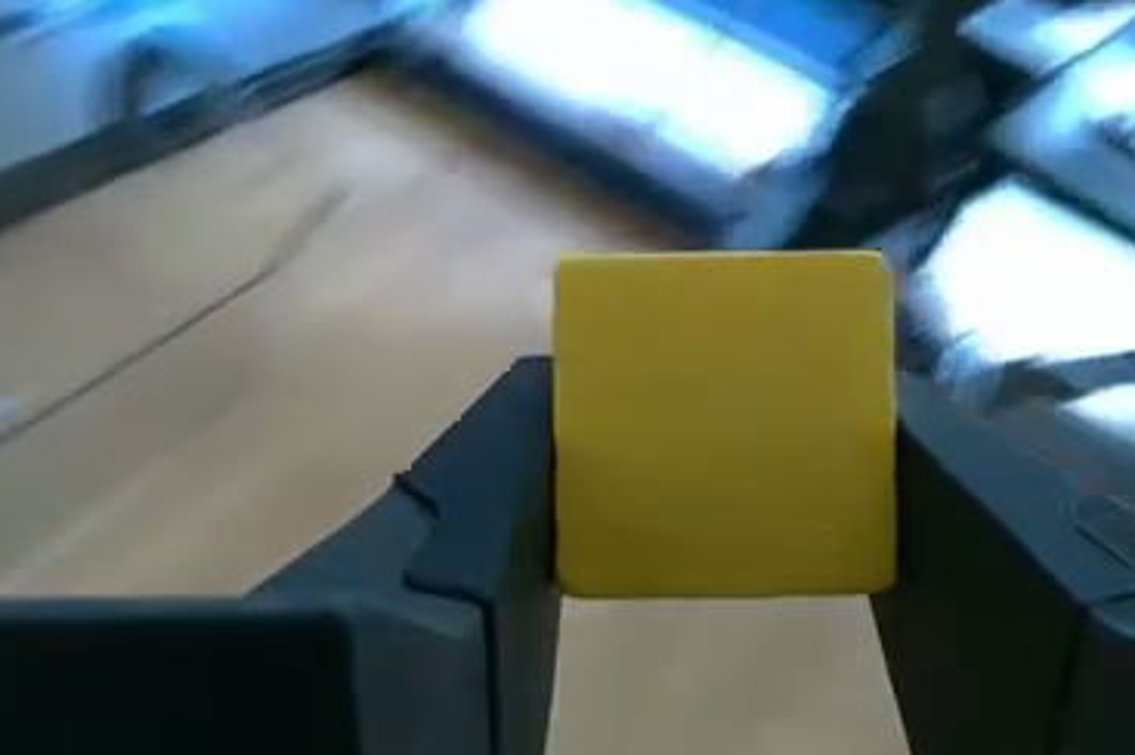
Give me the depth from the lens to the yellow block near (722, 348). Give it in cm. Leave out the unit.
8.9
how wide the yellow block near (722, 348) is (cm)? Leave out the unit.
3.0
